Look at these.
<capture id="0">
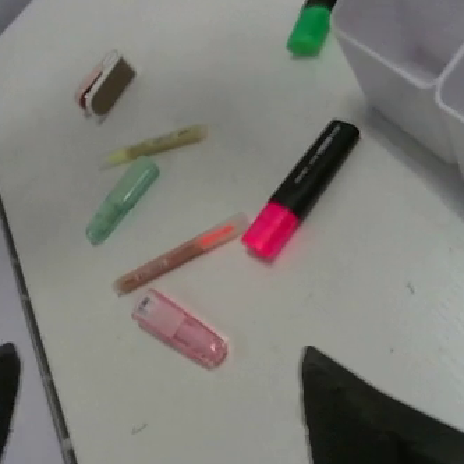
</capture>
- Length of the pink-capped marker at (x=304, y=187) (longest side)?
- 106 mm
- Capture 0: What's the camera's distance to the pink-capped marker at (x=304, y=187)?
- 354 mm
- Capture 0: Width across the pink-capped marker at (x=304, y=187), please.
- 26 mm
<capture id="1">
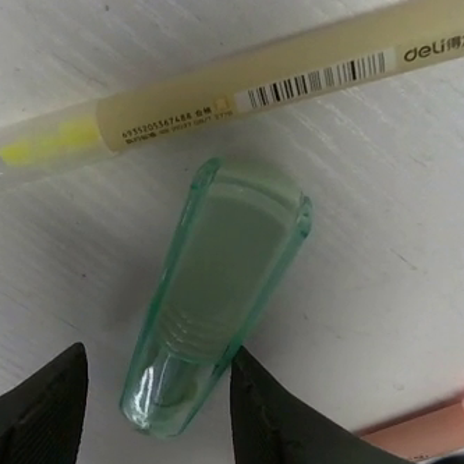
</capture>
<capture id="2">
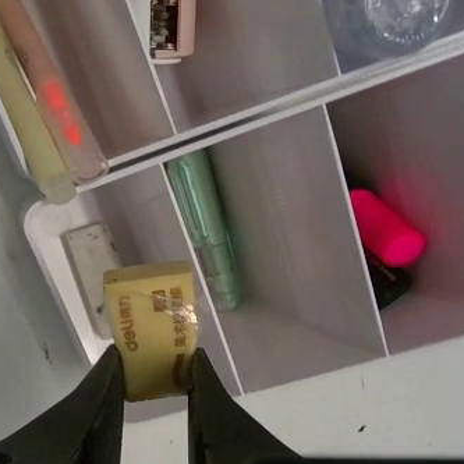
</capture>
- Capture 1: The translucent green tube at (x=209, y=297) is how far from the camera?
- 127 mm
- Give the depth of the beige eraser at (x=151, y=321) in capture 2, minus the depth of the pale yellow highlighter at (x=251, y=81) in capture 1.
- 34 mm
